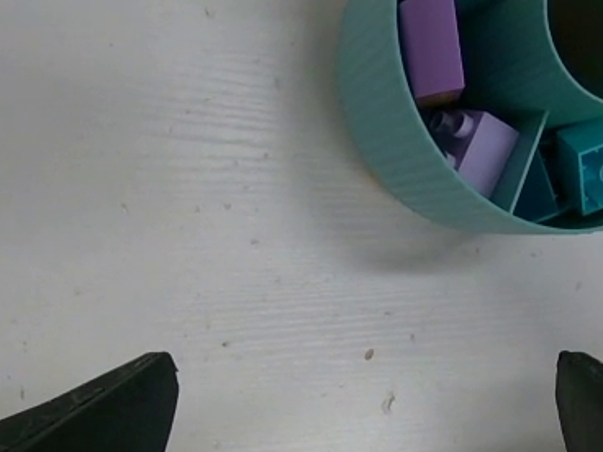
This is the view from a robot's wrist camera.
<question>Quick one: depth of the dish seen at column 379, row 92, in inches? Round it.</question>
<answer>about 9 in</answer>
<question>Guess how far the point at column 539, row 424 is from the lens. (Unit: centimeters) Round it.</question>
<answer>about 34 cm</answer>
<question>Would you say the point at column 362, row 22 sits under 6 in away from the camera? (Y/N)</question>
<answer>N</answer>
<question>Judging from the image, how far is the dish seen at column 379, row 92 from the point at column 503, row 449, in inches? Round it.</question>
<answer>about 8 in</answer>
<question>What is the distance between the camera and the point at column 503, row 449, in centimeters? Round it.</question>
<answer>about 33 cm</answer>
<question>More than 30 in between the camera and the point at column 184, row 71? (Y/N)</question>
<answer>N</answer>
